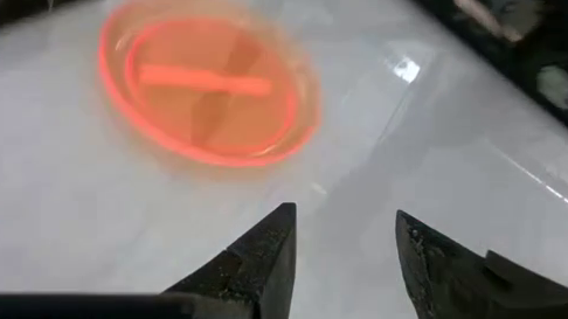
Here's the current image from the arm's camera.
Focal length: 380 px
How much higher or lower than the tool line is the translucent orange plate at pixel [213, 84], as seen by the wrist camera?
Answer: Up 0.2 in.
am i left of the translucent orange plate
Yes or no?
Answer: No.
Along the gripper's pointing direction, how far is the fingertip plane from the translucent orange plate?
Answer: Roughly 7.0 in.
